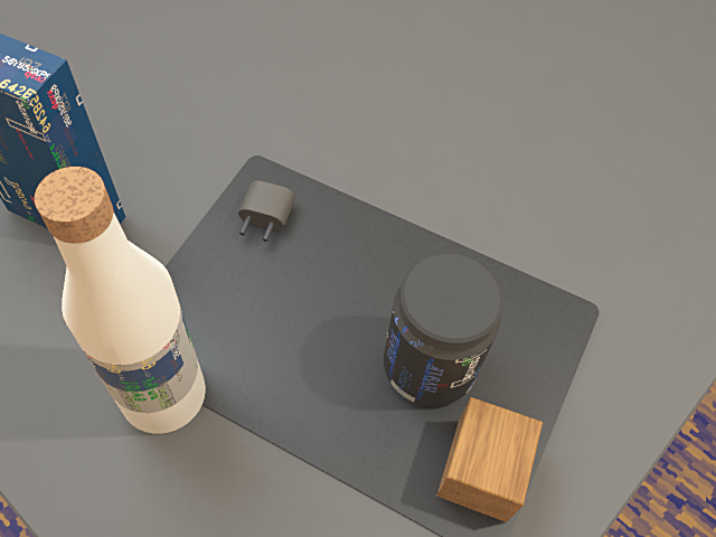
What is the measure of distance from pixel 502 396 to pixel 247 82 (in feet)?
1.184

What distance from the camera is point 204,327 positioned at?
543mm

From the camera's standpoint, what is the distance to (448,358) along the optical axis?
1.472 feet

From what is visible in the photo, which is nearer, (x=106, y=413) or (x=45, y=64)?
(x=45, y=64)

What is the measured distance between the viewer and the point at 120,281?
360mm

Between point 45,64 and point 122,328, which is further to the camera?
point 45,64

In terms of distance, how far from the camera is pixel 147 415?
1.543ft

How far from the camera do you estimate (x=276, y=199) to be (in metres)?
0.581

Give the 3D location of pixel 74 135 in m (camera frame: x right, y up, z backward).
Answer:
(-0.189, 0.088, -0.486)

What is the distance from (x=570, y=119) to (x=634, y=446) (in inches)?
11.66

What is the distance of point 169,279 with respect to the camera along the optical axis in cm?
40.2

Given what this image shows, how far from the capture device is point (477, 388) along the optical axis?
1.738 ft

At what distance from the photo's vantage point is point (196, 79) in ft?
2.213

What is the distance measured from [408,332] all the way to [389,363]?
5.8 cm

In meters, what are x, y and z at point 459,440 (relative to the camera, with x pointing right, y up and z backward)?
(0.062, -0.106, -0.462)

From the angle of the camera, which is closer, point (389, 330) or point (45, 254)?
point (389, 330)

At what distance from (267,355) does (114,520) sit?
0.490 feet
